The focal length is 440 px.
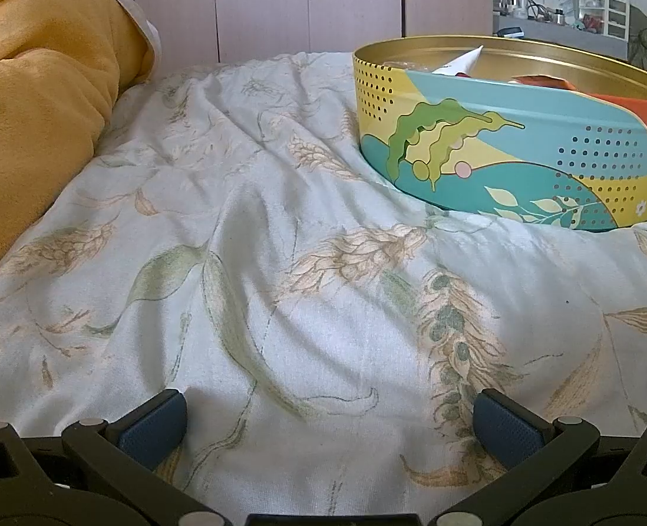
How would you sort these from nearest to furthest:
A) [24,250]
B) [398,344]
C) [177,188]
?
[398,344] < [24,250] < [177,188]

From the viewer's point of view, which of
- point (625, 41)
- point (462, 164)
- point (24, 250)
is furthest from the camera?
point (625, 41)

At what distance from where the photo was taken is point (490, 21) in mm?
1615

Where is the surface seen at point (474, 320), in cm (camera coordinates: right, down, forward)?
(6.0, 2.3, 16.8)

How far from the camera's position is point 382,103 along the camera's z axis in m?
0.26

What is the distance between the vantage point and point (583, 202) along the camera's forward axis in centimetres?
21.9

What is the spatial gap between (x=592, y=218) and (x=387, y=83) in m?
0.15

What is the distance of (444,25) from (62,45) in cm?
169.1

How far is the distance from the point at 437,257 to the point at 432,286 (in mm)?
23

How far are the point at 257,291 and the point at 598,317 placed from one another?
0.15 m

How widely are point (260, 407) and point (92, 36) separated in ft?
1.56

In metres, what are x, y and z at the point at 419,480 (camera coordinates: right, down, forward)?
(0.027, 0.061, 0.112)

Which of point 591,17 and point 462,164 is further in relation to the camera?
point 591,17

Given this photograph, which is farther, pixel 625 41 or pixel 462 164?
pixel 625 41

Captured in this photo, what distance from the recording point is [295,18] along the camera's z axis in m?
1.66

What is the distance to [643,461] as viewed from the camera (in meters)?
0.06

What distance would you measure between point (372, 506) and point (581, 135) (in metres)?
0.21

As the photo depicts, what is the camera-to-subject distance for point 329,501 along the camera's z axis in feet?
0.35

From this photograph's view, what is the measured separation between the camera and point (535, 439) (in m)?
0.09

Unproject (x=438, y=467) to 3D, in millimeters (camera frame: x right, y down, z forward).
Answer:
(34, 60, 117)

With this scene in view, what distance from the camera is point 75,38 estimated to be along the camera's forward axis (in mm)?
382

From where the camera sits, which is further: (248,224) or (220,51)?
(220,51)

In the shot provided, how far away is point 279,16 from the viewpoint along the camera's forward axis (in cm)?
166.2
